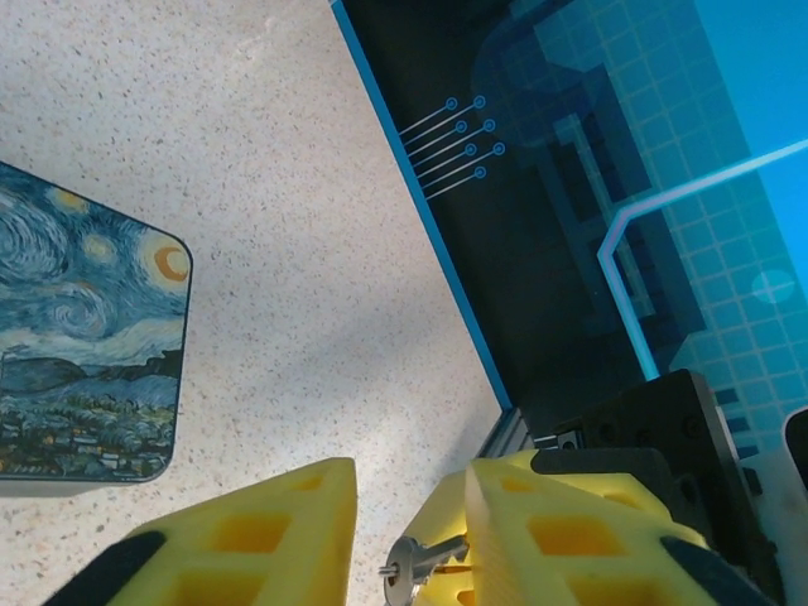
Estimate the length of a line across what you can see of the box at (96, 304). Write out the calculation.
True size ≈ 13.1 cm
Opposite edges: (96, 202), (96, 486)
Size in the image = 486 − 202 = 284 px
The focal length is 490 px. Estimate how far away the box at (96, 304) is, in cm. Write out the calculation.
Distance from the camera = focal length × true size / size in the image = 490 × 13.1 / 284 = 22.6 cm
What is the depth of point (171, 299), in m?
0.254
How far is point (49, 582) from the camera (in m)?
0.236
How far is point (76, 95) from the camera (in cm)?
33.0
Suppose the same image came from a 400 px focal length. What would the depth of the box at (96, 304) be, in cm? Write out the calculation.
Distance from the camera = focal length × true size / size in the image = 400 × 13.1 / 284 = 18.5 cm
